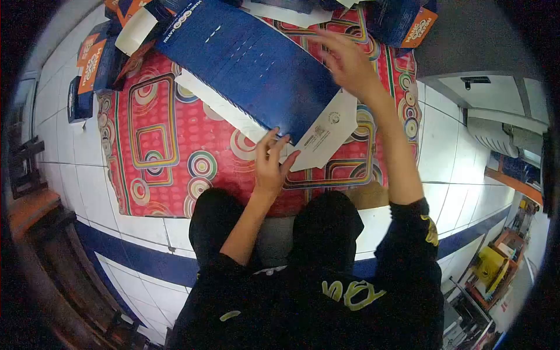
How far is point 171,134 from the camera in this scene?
0.429m

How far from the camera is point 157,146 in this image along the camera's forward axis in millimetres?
431

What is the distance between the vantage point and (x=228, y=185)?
481 millimetres

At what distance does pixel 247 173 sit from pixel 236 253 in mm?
212

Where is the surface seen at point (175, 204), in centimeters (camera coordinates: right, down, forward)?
(-32.2, 9.4, 47.9)

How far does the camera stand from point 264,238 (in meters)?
0.489

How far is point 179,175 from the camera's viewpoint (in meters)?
0.466

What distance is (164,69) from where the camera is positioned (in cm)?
37.3

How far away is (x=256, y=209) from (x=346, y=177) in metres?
0.292

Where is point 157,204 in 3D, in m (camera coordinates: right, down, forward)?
(-0.396, 0.097, 0.469)

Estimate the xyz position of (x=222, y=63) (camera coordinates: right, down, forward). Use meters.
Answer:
(-0.115, -0.218, 0.291)

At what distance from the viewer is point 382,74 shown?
428 mm

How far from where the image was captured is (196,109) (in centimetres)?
42.1

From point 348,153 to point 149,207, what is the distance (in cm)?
64.6

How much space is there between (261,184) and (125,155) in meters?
0.492

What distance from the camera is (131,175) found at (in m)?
0.442

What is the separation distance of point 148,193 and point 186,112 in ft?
0.943

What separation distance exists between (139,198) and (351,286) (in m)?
0.629
